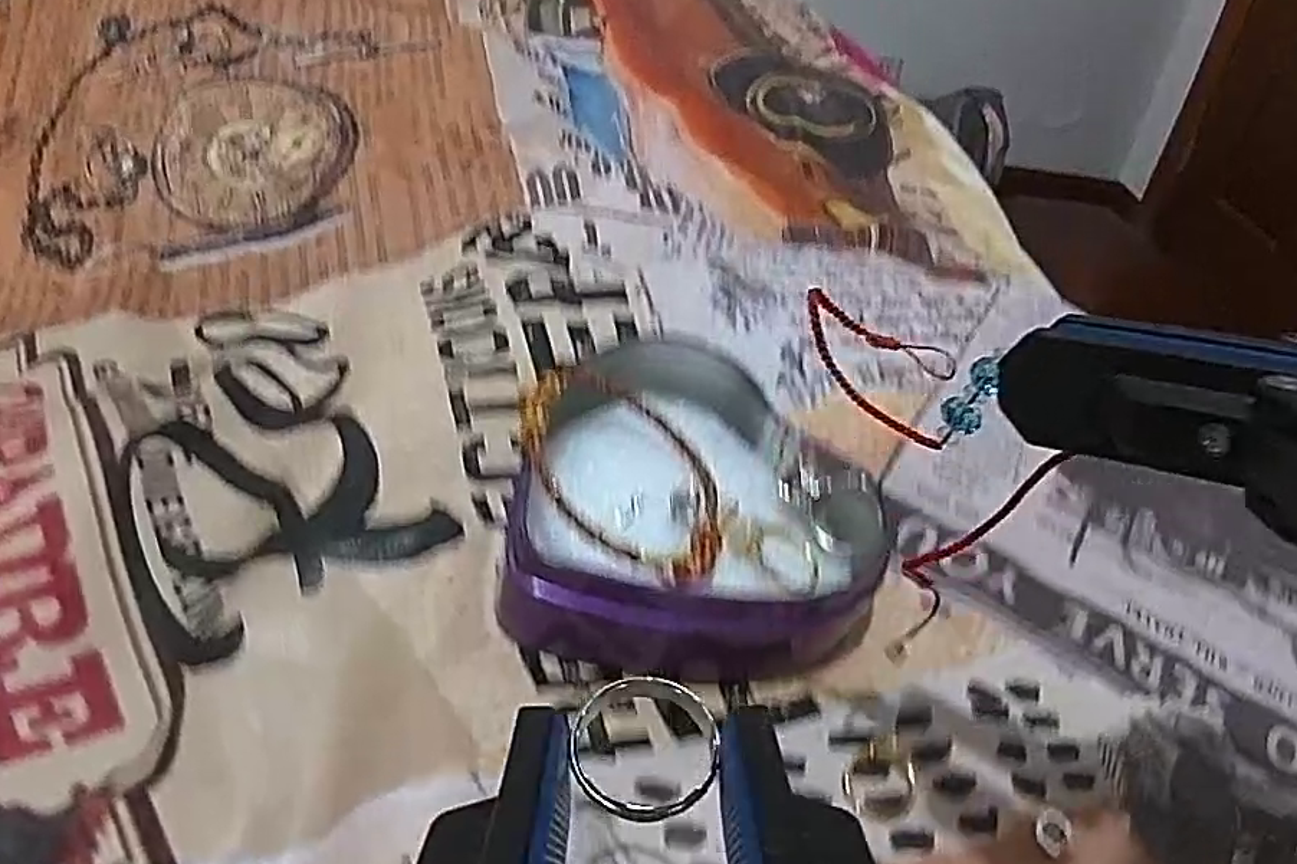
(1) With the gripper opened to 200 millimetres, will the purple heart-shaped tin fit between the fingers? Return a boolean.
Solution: true
